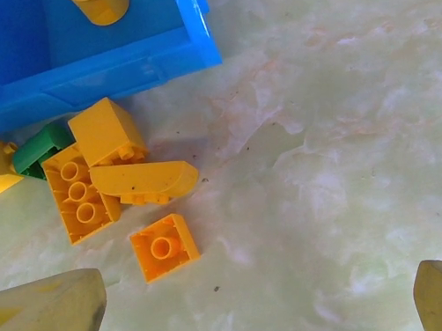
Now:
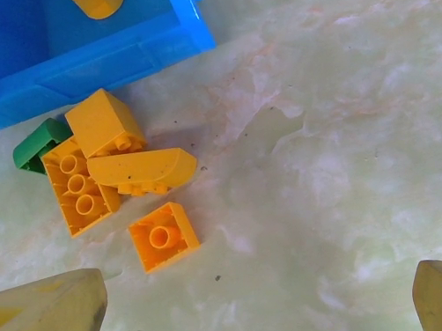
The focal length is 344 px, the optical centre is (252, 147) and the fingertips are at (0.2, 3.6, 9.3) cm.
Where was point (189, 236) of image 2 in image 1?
[190, 247]
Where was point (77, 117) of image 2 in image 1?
[80, 125]
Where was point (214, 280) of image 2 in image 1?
[213, 291]
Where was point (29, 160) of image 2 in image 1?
[29, 166]
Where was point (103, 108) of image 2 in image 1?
[107, 118]
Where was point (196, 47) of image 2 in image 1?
[203, 63]
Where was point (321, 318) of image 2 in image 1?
[316, 330]
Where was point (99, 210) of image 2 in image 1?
[99, 219]
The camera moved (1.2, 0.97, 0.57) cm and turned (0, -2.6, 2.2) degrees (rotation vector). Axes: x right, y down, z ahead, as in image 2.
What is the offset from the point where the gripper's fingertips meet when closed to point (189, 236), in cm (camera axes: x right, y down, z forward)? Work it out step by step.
Match in image 1: (190, 247)
Lens distortion: small
Corrected for the turn = (190, 247) rotated by (0, 2.6, -2.2) degrees = (210, 248)
Parallax in x = 210 - 189 = 21 px
Pixels from centre = 210 - 252 = -42 px
Depth = (focal length * move right - pixels from centre * move ahead) / parallax = (344 * 1.2 - (-42) * 0.57) / 21 = (412.8 - (-23.94)) / 21 = 436.74 / 21 = 20.8 cm
Right of the camera = (x - centre x) * depth / focal length = (189 - 252) * 20.8 / 344 = -3.8 cm
Down from the camera = (y - centre y) * depth / focal length = (236 - 147) * 20.8 / 344 = 5.4 cm
Offset = (right, down, depth) - fingertips = (-3.8, 5.4, 20.8) - (0.2, 3.6, 9.3) = (-4.0, 1.8, 11.5) cm
Between the fingers? no
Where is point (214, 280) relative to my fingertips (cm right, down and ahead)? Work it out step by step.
Match in image 1: (213, 291)
Lens distortion: small
Corrected for the turn = (213, 291) rotated by (0, 2.6, -2.2) degrees = (234, 292)
Parallax in x = 234 - 214 = 20 px
Pixels from centre = 234 - 252 = -18 px
Depth = (focal length * move right - pixels from centre * move ahead) / parallax = (344 * 1.2 - (-18) * 0.57) / 20 = (412.8 - (-10.26)) / 20 = 423.06 / 20 = 21.2 cm
Right of the camera = (x - centre x) * depth / focal length = (214 - 252) * 21.2 / 344 = -2.3 cm
Down from the camera = (y - centre y) * depth / focal length = (280 - 147) * 21.2 / 344 = 8.2 cm
Offset = (right, down, depth) - fingertips = (-2.3, 8.2, 21.2) - (0.2, 3.6, 9.3) = (-2.5, 4.6, 11.9) cm
Between the fingers? no
